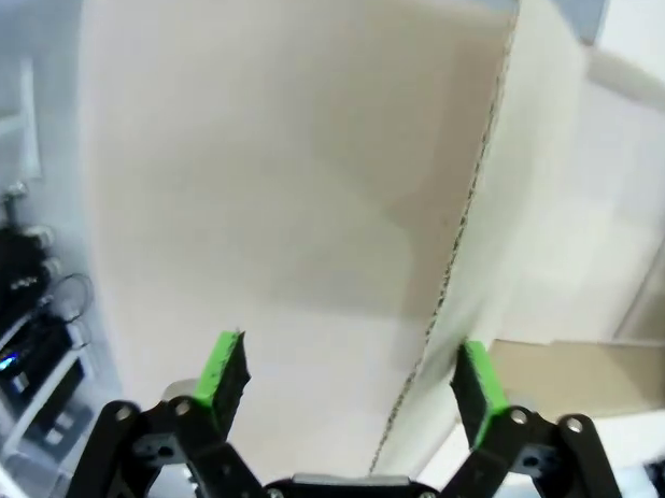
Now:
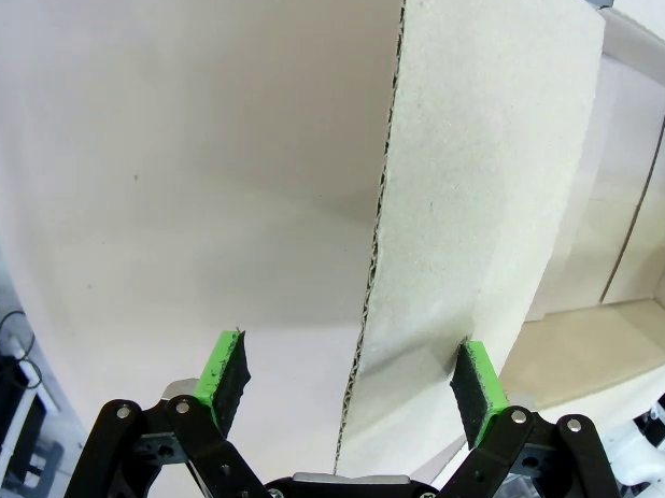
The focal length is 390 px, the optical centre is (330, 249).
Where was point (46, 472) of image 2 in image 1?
[71, 433]
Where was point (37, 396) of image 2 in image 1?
[78, 359]
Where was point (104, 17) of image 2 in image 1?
[189, 30]
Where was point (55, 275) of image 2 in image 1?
[122, 233]
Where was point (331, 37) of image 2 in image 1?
[371, 66]
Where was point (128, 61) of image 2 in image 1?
[205, 69]
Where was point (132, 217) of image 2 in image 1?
[195, 194]
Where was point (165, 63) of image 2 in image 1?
[235, 74]
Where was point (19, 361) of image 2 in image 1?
[67, 324]
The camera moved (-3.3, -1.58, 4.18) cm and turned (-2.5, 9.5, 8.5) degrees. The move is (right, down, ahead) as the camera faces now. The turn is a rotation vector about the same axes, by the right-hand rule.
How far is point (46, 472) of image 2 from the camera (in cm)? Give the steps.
Same point in image 1: (71, 433)
Lens distortion: too large to triangulate
Estimated depth ≈ 158.5 cm
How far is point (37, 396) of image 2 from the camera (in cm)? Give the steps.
Same point in image 1: (78, 359)
Lens distortion: too large to triangulate
Estimated depth ≈ 143.2 cm
